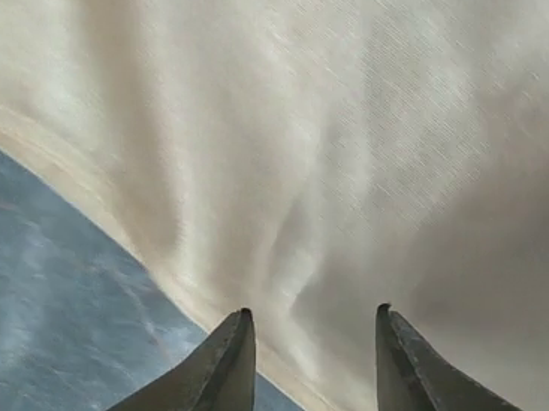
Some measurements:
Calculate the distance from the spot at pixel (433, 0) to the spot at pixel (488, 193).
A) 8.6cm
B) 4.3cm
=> B) 4.3cm
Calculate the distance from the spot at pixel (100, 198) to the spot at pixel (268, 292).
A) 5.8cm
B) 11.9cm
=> A) 5.8cm
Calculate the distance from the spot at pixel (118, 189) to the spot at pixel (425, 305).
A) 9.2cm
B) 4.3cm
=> A) 9.2cm
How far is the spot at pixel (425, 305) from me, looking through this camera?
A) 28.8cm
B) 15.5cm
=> B) 15.5cm
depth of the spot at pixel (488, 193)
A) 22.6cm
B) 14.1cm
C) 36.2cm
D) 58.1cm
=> B) 14.1cm
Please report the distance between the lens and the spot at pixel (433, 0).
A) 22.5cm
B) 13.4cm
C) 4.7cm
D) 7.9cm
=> B) 13.4cm
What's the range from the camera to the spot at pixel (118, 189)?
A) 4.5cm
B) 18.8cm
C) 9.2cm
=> B) 18.8cm
